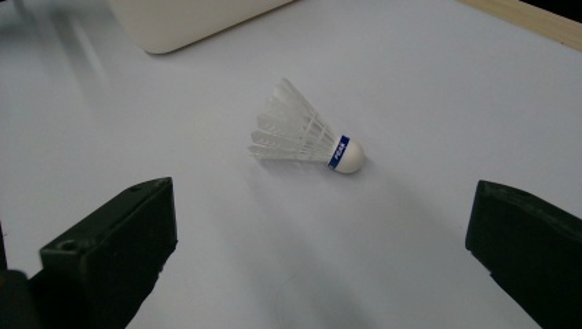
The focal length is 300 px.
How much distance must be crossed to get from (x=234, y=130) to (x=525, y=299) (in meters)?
0.224

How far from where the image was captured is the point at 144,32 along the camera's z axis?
0.301 meters

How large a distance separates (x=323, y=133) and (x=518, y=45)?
9.85 inches

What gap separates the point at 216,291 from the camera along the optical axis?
182mm

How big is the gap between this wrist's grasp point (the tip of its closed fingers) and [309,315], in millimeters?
98

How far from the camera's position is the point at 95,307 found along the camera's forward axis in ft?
0.180

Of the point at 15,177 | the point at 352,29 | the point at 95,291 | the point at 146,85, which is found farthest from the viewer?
the point at 352,29

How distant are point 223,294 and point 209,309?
1.1 centimetres

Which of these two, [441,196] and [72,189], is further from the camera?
[72,189]

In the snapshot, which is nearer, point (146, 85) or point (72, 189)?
point (72, 189)

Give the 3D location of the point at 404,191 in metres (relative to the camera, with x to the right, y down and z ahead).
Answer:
(0.081, 0.019, 0.212)

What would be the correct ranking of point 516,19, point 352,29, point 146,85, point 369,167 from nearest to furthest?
point 369,167, point 146,85, point 352,29, point 516,19

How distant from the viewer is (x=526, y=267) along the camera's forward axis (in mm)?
68

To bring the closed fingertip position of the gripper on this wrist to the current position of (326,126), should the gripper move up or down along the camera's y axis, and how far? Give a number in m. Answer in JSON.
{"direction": "up", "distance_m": 0.034}

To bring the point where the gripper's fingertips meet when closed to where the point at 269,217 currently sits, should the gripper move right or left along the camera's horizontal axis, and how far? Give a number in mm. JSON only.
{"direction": "left", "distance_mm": 23}

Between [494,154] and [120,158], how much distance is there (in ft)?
0.989

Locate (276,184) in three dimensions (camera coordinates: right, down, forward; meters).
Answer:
(-0.010, 0.015, 0.223)

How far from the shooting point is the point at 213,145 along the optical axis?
0.251 metres

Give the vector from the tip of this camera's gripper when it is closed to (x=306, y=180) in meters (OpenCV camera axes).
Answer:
(0.003, 0.005, 0.111)

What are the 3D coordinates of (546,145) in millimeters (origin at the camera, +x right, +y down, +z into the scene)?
(198, -14, 229)

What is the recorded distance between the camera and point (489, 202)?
0.252 ft

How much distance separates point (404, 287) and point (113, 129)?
27.0 cm

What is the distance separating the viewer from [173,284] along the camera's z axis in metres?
0.187

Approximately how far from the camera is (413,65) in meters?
0.296

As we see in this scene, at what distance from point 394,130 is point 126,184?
220 mm

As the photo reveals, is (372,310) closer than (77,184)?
Yes

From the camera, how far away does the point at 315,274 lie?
0.183 m
